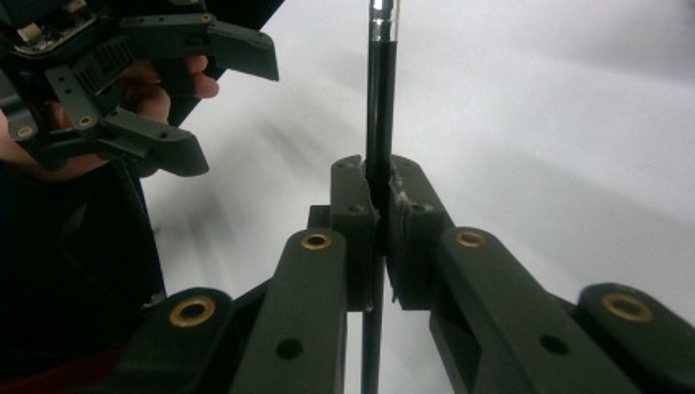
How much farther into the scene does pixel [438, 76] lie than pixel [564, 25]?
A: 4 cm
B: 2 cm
A
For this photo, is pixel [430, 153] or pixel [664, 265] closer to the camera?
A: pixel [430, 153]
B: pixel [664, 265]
B
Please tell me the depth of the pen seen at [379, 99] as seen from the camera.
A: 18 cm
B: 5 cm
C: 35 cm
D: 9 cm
D
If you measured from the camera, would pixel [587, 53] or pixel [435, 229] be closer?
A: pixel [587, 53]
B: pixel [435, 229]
B
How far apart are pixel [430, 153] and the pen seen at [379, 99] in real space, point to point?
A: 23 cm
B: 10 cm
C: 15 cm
B
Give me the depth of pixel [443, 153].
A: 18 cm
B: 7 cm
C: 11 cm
A
